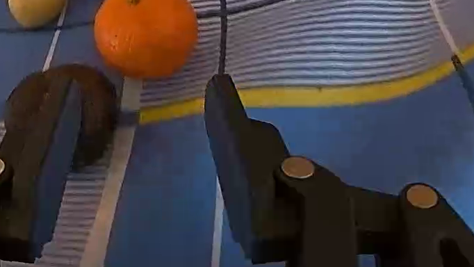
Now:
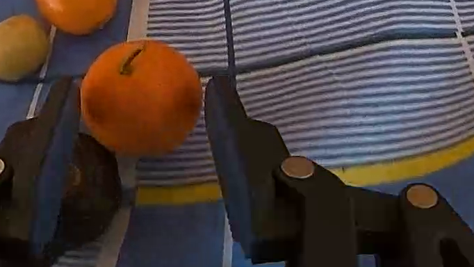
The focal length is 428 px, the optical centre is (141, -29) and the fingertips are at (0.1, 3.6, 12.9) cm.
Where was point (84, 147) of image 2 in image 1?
[92, 84]
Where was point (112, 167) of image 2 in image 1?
[117, 100]
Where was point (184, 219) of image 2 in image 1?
[184, 131]
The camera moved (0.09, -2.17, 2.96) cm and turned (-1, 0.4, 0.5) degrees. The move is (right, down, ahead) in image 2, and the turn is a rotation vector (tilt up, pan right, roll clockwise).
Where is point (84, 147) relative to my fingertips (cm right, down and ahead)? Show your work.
In image 1: (92, 84)
Lens distortion: too large to triangulate
Depth ≈ 12.6 cm
Right of the camera ≈ -1.8 cm
Down from the camera ≈ 5.5 cm
From the fingertips = (right, down, depth) - fingertips = (-1.8, 5.5, 12.6) - (0.1, 3.6, 12.9) = (-1.9, 1.9, -0.3) cm
Between the fingers? maybe
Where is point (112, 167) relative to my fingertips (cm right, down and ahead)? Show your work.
In image 1: (117, 100)
Lens distortion: too large to triangulate
Depth ≈ 12.7 cm
Right of the camera ≈ -0.9 cm
Down from the camera ≈ 6.3 cm
From the fingertips = (right, down, depth) - fingertips = (-0.9, 6.3, 12.7) - (0.1, 3.6, 12.9) = (-1.0, 2.7, -0.2) cm
Between the fingers? no
